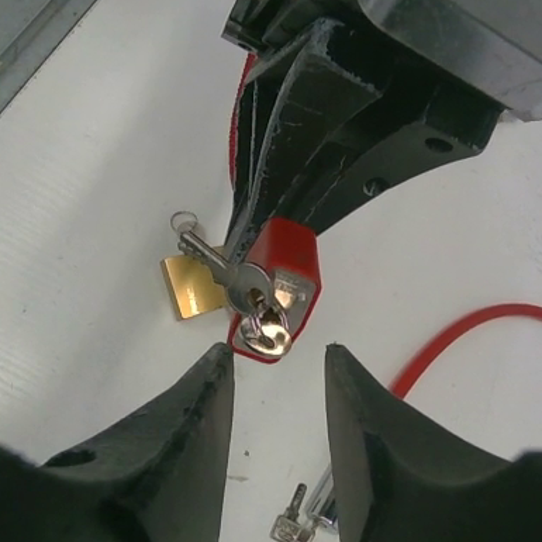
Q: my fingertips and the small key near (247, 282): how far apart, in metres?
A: 0.022 meters away.
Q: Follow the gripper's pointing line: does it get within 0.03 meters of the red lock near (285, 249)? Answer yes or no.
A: Yes.
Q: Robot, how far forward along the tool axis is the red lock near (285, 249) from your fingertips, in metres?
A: Approx. 0.029 meters.
